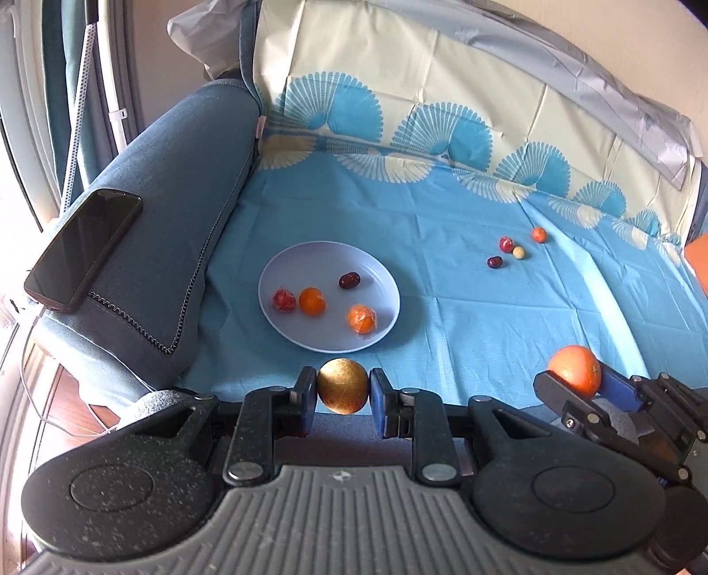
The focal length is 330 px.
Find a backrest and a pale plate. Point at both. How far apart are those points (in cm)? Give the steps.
Backrest: at (443, 102), depth ~ 66.6 cm
Pale plate: at (381, 283), depth ~ 49.2 cm
Offset across the image ~ 47.9 cm
Depth offset = 66.6 - 49.2 = 17.4 cm
Total distance = sqrt(offset across the image**2 + depth offset**2) = sqrt(47.9**2 + 17.4**2) = 51.0 cm
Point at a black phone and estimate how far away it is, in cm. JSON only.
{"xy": [84, 248], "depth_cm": 25.3}
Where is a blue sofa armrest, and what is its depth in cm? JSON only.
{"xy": [177, 186], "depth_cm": 38.3}
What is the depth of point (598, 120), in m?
0.64
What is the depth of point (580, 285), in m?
0.60
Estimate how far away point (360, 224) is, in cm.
59.7
